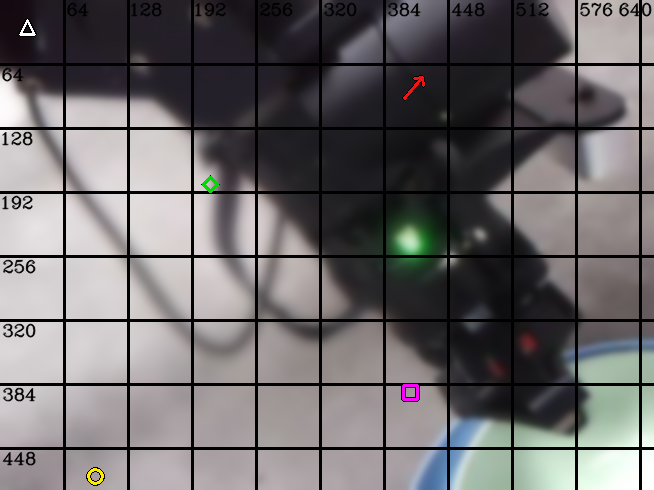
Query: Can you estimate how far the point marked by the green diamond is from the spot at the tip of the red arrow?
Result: Around 42.1 centimetres, point to point.
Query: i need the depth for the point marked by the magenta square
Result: Looks like 47.6 centimetres.
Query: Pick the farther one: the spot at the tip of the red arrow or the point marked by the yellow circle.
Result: I think the point marked by the yellow circle.
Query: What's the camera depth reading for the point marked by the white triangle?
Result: Approximately 26.3 centimetres.
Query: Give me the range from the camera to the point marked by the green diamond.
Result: Close to 67.4 centimetres.
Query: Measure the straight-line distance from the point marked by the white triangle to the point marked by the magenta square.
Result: 28.4 centimetres
